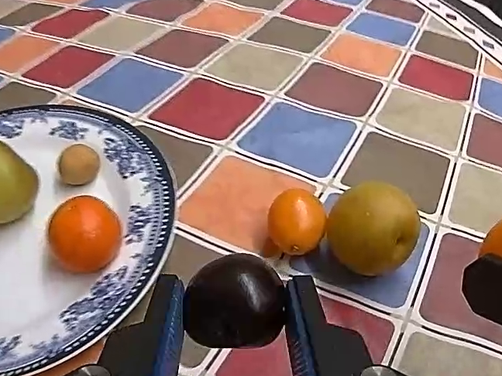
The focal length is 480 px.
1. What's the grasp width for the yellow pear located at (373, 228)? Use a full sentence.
The true width of the yellow pear located at (373, 228) is 4.8 centimeters.
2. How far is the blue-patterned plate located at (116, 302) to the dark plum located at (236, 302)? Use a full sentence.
Going straight from the blue-patterned plate located at (116, 302) to the dark plum located at (236, 302) covers 12.5 centimeters.
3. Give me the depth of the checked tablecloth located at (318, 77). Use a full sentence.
The distance between the lens and the checked tablecloth located at (318, 77) is 39.8 centimeters.
